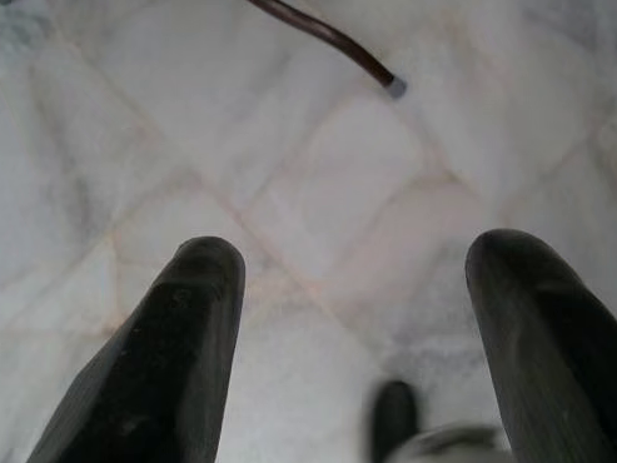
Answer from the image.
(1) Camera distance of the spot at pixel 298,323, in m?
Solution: 0.651
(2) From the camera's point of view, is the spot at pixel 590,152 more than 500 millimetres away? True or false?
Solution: true
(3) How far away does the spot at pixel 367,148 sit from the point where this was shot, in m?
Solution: 0.687
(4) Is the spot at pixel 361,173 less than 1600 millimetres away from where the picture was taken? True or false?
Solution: true
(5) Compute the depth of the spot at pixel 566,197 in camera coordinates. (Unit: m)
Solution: 0.651
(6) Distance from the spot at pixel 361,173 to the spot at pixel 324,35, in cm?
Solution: 18.1
